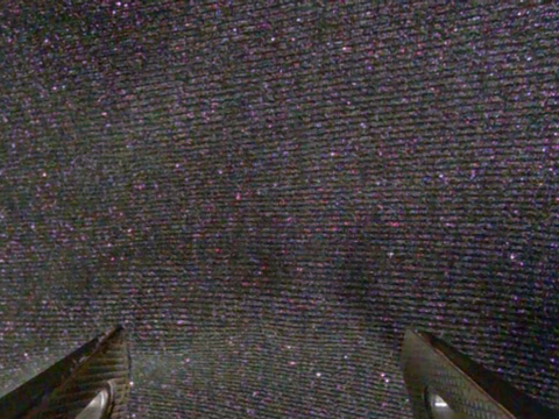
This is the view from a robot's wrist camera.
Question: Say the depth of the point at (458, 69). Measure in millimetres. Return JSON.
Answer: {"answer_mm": 109}

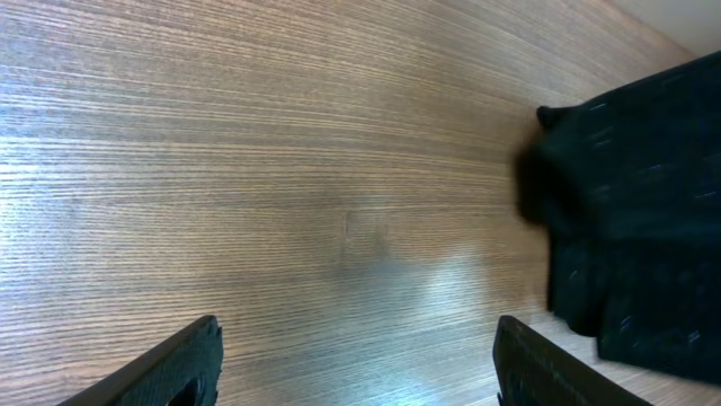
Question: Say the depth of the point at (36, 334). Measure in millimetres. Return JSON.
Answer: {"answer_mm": 185}

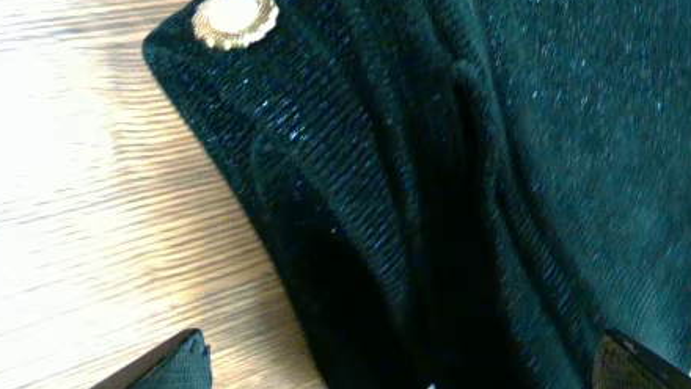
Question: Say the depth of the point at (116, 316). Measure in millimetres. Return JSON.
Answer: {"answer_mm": 188}

